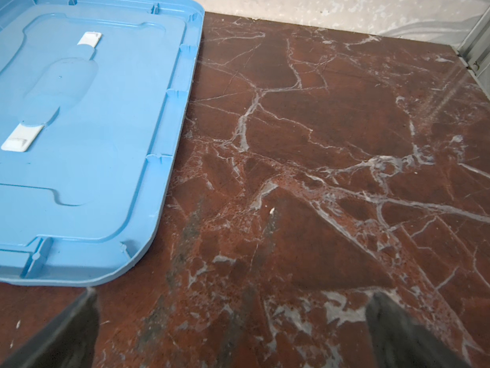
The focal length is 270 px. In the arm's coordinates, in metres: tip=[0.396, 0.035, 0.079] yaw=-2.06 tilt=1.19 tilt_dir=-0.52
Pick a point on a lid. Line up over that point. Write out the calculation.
Lid: pixel (19, 134)
Where the gripper would land: (217, 339)
Gap right in the image ≈ -0.162 m
Gap up in the image ≈ 0.128 m
Image right, in the arm's axes = (cos(yaw), sin(yaw)) = (cos(-2.06), sin(-2.06)) = (-0.470, -0.883)
Image up, in the arm's axes = (-sin(yaw), cos(yaw)) = (0.883, -0.470)
Move = gap right × image right + gap up × image up = -0.162 × (-0.470, -0.883) + 0.128 × (0.883, -0.470) = (0.189, 0.083) m
Target = tip + move = (0.396, 0.035) + (0.189, 0.083) = (0.585, 0.118) m
Distance to move = √(0.189² + 0.083²) = 0.206 m
Lined up before the move (within 0.02 m)? 0.206 ≥ 0.02, so no
